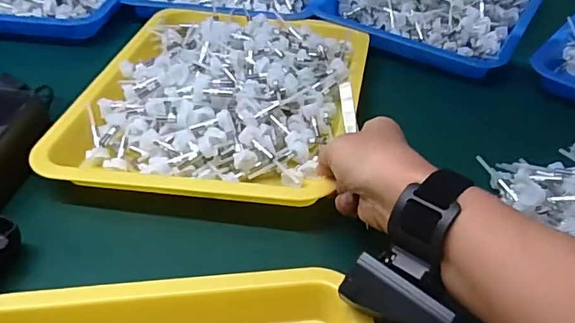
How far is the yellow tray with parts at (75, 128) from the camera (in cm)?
48.9
